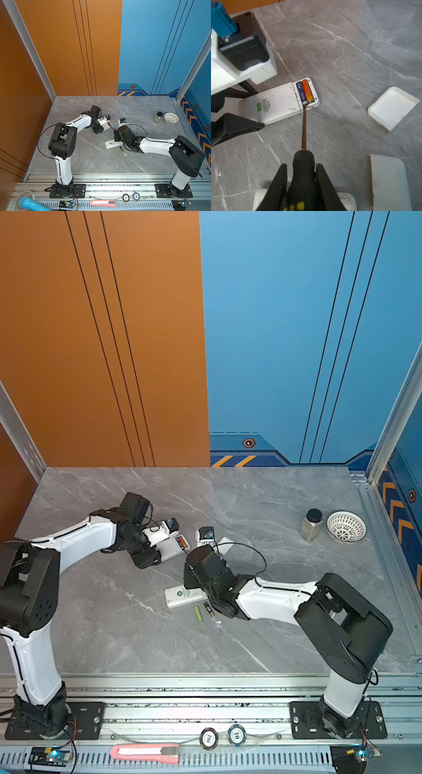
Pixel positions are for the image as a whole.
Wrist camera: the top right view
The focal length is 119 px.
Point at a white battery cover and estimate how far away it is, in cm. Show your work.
Location: (392, 107)
Opposite edges: (376, 122), (406, 92)
Size in the image = √((406 - 376)² + (122 - 92)²) = 42 px
True size ≈ 5.7 cm
Distance from the camera = focal length · true size / size in the image = 119 · 5.7 / 42 = 16.2 cm
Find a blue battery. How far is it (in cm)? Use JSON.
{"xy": [301, 93], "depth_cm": 20.2}
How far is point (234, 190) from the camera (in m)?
0.189
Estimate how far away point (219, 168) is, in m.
0.215
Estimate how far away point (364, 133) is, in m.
0.165
